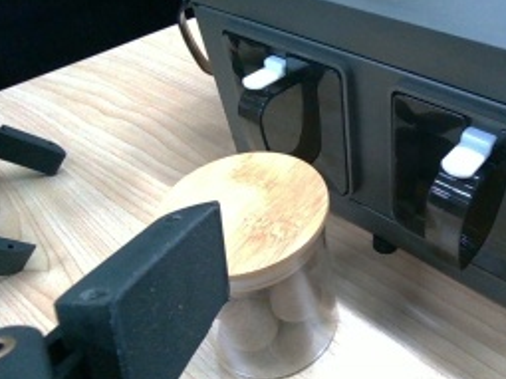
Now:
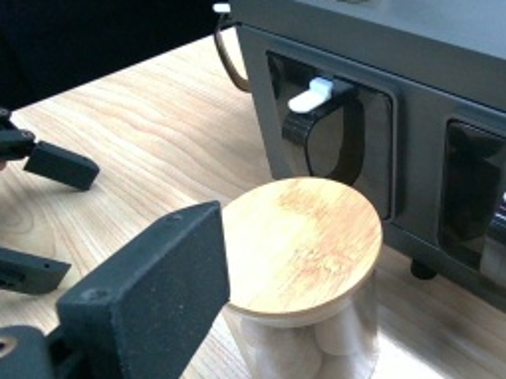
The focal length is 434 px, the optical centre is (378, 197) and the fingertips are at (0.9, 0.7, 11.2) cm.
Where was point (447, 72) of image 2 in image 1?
[392, 47]
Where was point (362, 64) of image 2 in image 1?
[312, 41]
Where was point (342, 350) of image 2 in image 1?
[296, 316]
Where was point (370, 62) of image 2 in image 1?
[319, 39]
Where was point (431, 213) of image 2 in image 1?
[385, 186]
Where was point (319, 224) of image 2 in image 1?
[269, 194]
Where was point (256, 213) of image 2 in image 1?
[209, 185]
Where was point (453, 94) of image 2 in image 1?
[397, 67]
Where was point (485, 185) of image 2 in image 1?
[436, 158]
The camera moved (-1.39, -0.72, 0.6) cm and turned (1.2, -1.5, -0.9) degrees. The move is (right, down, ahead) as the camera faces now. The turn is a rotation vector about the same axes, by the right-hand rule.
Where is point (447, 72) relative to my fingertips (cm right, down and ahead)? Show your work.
Same point in image 1: (392, 47)
Lens distortion: small
Corrected for the turn = (392, 47) rotated by (-1.2, 1.5, 0.9) degrees = (406, 57)
Disparity in x = 406 - 447 = -41 px
Pixels from centre = 406 - 378 = 28 px
Depth = (focal length · move right - pixels from centre · move ahead) / disparity = (434 · (-1.39) - 28 · 0.6) / (-41) = (-603.26 - 16.8) / (-41) = -620.06 / (-41) = 15.1 cm
Right of the camera = (x - centre x) · depth / focal length = (447 - 378) · 15.1 / 434 = 2.4 cm
Down from the camera = (y - centre y) · depth / focal length = (72 - 197) · 15.1 / 434 = -4.3 cm
Offset = (right, down, depth) - fingertips = (2.4, -4.3, 15.1) - (0.9, 0.7, 11.2) = (1.5, -5.0, 3.9) cm
If I closed now, would that point be between the fingertips? no
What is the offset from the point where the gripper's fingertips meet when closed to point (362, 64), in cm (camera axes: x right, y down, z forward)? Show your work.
Same point in image 1: (312, 41)
Lens distortion: small
Corrected for the turn = (312, 41) rotated by (-1.2, 1.5, 0.9) degrees = (326, 51)
Disparity in x = 326 - 362 = -36 px
Pixels from centre = 326 - 378 = -52 px
Depth = (focal length · move right - pixels from centre · move ahead) / disparity = (434 · (-1.39) - (-52) · 0.6) / (-36) = (-603.26 - (-31.2)) / (-36) = -572.06 / (-36) = 15.9 cm
Right of the camera = (x - centre x) · depth / focal length = (362 - 378) · 15.9 / 434 = -0.6 cm
Down from the camera = (y - centre y) · depth / focal length = (64 - 197) · 15.9 / 434 = -4.9 cm
Offset = (right, down, depth) - fingertips = (-0.6, -4.9, 15.9) - (0.9, 0.7, 11.2) = (-1.5, -5.6, 4.7) cm
If I closed now, would that point be between the fingertips? no
